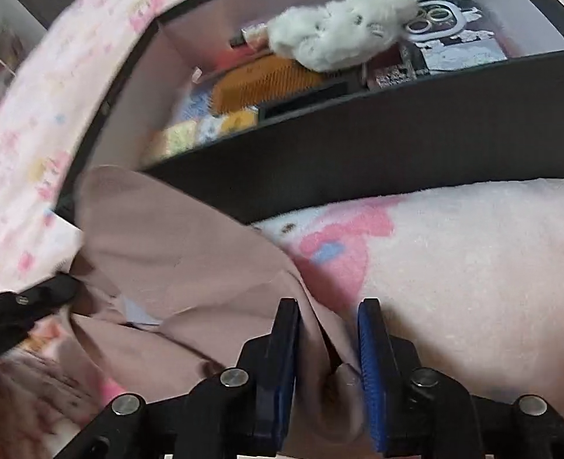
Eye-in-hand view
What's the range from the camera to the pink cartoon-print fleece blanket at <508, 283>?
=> roughly 10.5 centimetres
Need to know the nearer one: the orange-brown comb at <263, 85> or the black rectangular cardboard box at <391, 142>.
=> the black rectangular cardboard box
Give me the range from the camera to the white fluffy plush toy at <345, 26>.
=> roughly 19.0 centimetres
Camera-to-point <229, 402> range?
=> roughly 7.4 centimetres
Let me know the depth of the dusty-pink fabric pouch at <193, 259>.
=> roughly 16.5 centimetres
